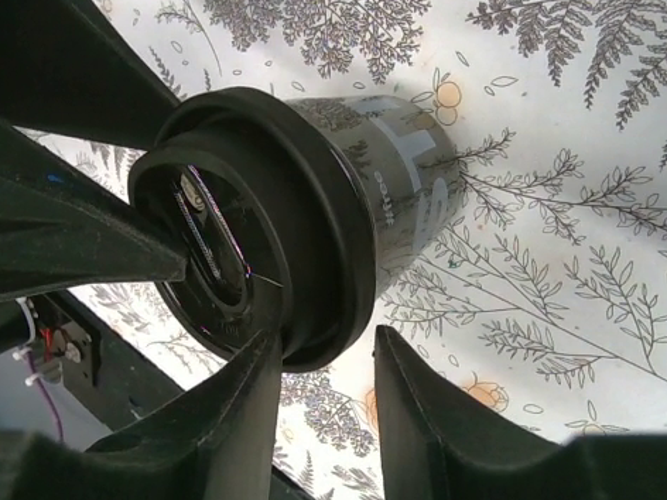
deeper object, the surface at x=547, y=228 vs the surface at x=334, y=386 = surface at x=334, y=386
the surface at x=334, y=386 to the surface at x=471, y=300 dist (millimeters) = 107
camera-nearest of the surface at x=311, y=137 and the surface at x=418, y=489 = surface at x=418, y=489
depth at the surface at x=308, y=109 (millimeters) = 159
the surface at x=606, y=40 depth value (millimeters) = 178
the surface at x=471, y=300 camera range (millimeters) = 239
